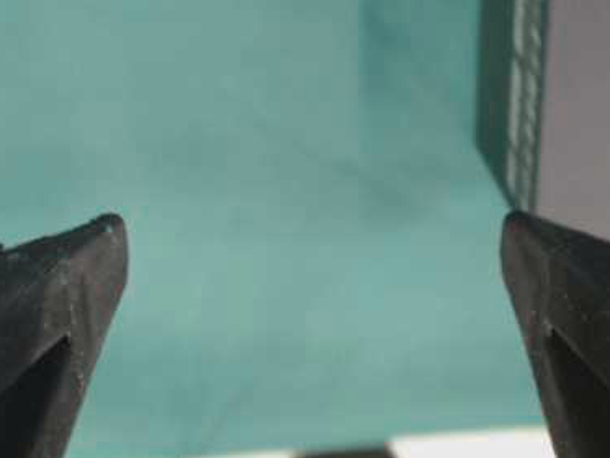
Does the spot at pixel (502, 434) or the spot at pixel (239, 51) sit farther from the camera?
The spot at pixel (502, 434).
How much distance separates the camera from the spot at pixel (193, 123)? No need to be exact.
412mm.
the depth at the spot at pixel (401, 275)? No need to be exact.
455mm.
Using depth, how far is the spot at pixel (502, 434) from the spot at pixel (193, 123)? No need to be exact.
214mm.
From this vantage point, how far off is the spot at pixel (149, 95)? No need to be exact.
404mm.
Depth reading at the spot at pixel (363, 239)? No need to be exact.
445mm.
